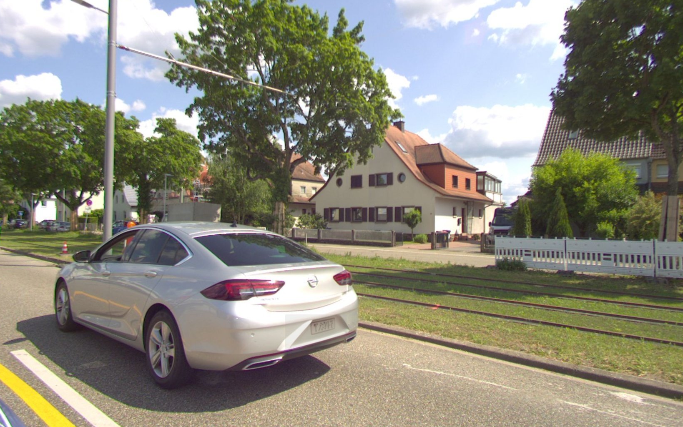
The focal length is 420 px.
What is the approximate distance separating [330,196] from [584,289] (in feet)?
95.4

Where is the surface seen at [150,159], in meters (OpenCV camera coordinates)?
(-14.34, -3.94, 30.71)

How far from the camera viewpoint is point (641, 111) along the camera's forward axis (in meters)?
11.0

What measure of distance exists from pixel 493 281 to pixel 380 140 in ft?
41.6

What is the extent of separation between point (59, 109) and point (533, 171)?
44.4 m

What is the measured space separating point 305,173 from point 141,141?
20.2 meters

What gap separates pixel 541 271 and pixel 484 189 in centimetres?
2718

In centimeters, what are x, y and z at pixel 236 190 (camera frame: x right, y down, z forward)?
(-951, -200, 3744)

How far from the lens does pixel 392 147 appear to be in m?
34.1

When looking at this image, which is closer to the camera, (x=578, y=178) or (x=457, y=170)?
(x=578, y=178)

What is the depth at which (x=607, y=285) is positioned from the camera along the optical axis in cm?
1082

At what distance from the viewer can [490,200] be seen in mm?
38239

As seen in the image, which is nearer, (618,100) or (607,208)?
(618,100)

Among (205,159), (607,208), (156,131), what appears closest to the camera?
(607,208)

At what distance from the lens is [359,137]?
84.3 ft

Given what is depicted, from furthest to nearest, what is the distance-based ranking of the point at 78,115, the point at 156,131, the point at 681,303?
the point at 78,115 > the point at 156,131 > the point at 681,303

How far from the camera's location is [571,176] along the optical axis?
24.7m

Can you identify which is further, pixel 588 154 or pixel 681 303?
pixel 588 154

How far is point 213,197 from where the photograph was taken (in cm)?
3804

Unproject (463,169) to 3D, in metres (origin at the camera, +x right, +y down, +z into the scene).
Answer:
(10.31, -3.65, 35.45)

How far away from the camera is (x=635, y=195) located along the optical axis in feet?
70.2

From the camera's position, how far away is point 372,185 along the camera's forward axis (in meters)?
35.2

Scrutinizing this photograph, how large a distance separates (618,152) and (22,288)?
32.3 metres
